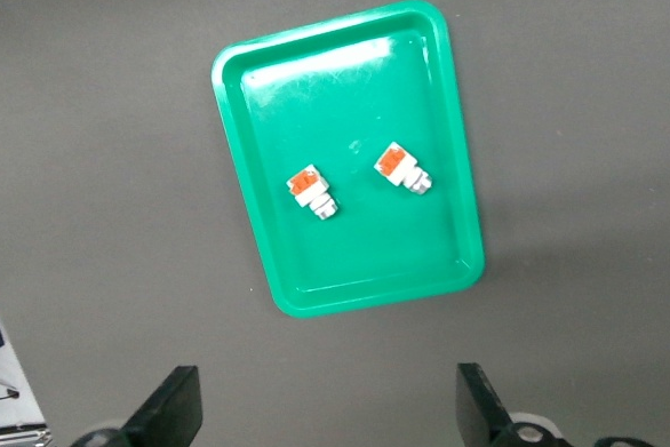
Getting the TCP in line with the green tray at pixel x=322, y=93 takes 31 mm to the left and 186 mm up.
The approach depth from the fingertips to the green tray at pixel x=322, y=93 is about 369 mm.
